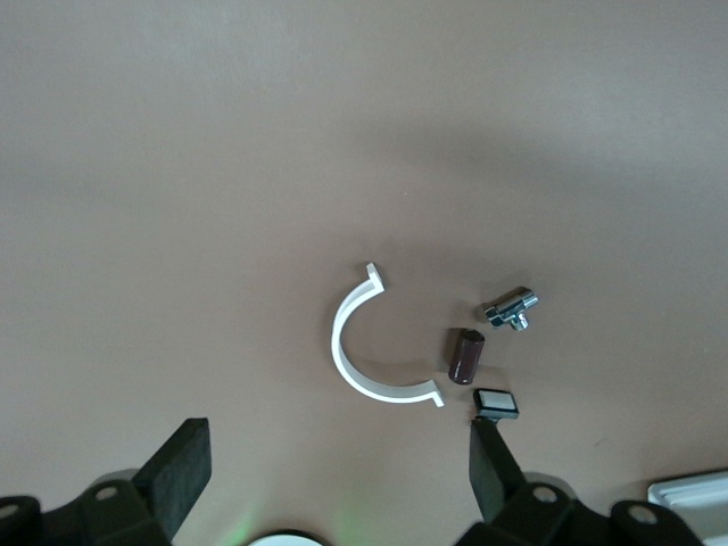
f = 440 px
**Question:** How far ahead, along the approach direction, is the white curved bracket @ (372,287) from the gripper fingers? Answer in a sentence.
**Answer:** I'd say 31.4 cm.

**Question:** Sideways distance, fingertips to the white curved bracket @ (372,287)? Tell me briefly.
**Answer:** Roughly 1.5 cm right.

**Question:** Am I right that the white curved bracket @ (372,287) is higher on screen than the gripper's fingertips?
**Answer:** Yes.

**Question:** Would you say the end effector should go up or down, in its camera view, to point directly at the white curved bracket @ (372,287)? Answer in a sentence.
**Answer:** The answer is up.

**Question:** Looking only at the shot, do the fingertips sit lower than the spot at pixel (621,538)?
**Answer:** No.

